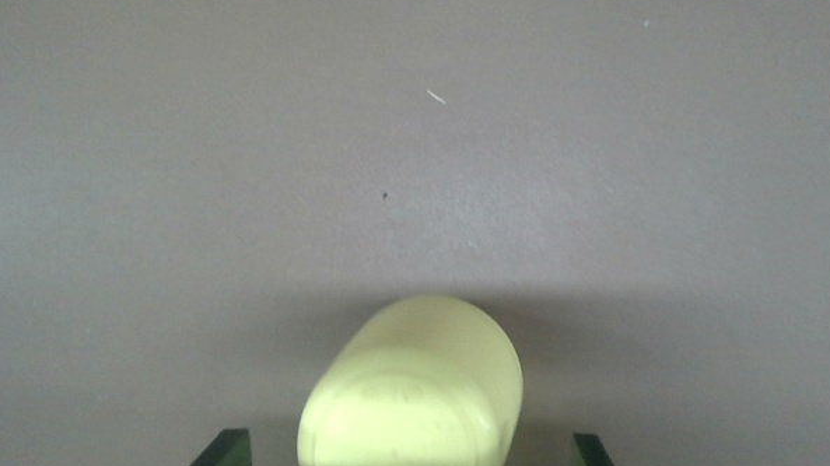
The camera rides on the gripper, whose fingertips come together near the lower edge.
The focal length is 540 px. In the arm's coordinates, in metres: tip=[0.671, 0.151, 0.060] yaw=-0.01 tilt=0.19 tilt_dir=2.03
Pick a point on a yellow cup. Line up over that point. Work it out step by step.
Yellow cup: pixel (409, 419)
Going straight down, the gripper lands at: (415, 446)
Error right in the image ≈ 0.001 m
Error up in the image ≈ 0.014 m
Image right, in the arm's axes = (cos(yaw), sin(yaw)) = (cos(-0.01), sin(-0.01)) = (1.000, -0.010)
Image up, in the arm's axes = (-sin(yaw), cos(yaw)) = (0.010, 1.000)
Move = error right · image right + error up · image up = 0.001 · (1.000, -0.010) + 0.014 · (0.010, 1.000) = (0.001, 0.014) m
Goal = tip + move = (0.671, 0.151) + (0.001, 0.014) = (0.672, 0.165) m
Length of the move = √(0.001² + 0.014²) = 0.014 m
Lined up before moving (within 0.02 m)? 0.014 < 0.02, so yes
